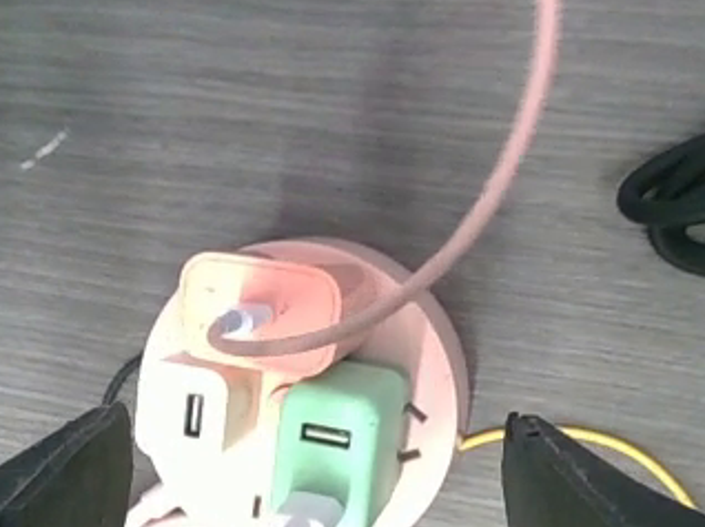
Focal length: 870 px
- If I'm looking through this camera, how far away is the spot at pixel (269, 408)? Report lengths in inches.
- around 9.6 in
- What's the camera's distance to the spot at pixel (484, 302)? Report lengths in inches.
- around 10.7 in
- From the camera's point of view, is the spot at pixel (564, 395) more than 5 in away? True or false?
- true
